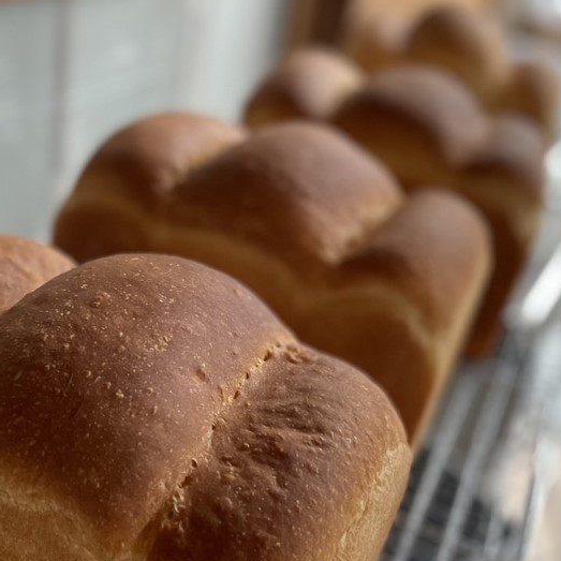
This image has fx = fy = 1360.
The spot at [458, 178] has a depth from the camera of 63 cm.
The spot at [486, 151] is farther from the camera than the rounded bread lobe at pixel [101, 384] by 28 cm.
A straight line from the loaf of bread at pixel [296, 239] to the rounded bread lobe at pixel [101, 384] would be 16 cm long.
Checking the loaf of bread at pixel [296, 239] against the spot at [204, 485], the farther from the camera turns out to be the loaf of bread at pixel [296, 239].
The spot at [3, 166] sits 68 cm from the camera.
